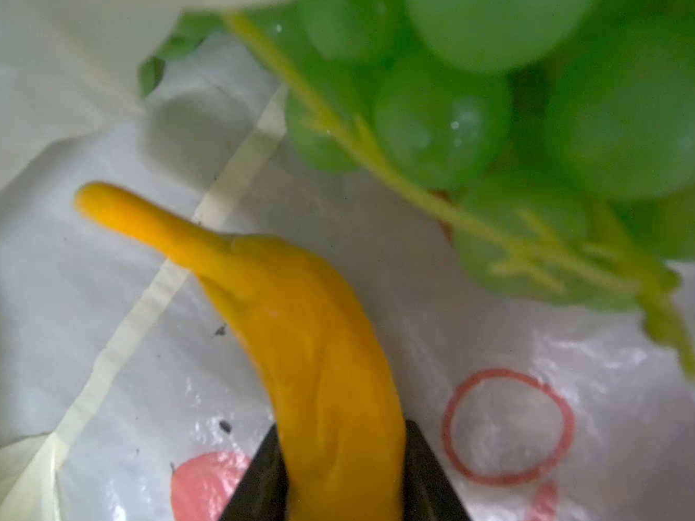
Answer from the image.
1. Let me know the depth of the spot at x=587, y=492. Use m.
0.093 m
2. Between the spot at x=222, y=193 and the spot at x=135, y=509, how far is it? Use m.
0.105 m
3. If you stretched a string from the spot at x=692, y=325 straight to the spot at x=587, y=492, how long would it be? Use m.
0.046 m
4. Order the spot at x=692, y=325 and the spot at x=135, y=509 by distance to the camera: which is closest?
the spot at x=692, y=325
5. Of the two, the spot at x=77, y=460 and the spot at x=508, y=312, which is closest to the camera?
the spot at x=508, y=312
